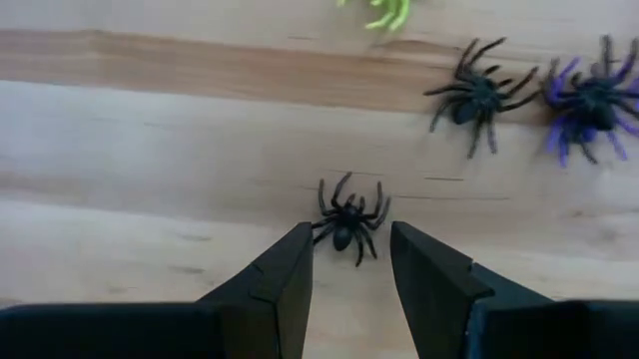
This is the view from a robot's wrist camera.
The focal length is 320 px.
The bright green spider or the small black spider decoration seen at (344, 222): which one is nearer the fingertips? Go with the small black spider decoration.
